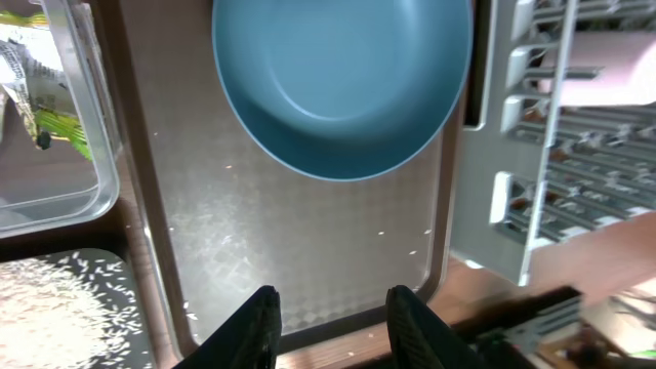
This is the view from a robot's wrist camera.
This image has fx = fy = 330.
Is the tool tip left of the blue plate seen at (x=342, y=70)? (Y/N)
Y

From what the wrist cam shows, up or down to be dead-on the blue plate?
Up

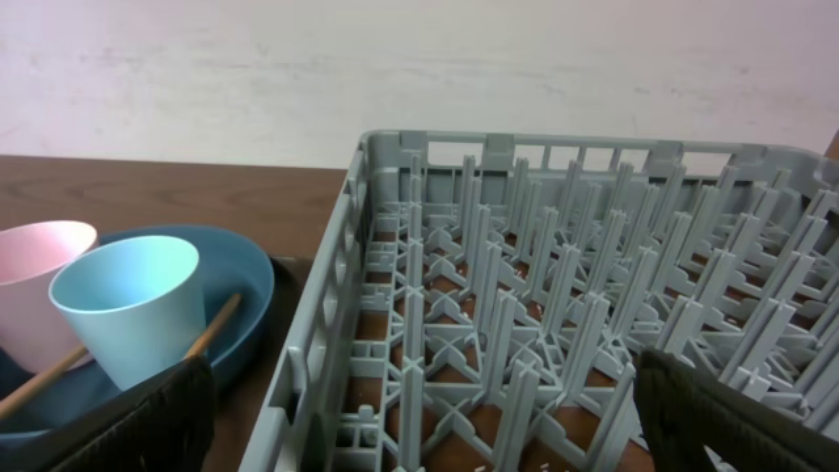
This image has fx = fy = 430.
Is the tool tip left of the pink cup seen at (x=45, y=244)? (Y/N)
N

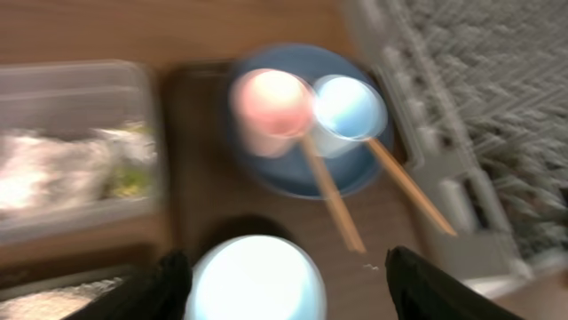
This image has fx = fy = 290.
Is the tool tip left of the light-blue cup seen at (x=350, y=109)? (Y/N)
Y

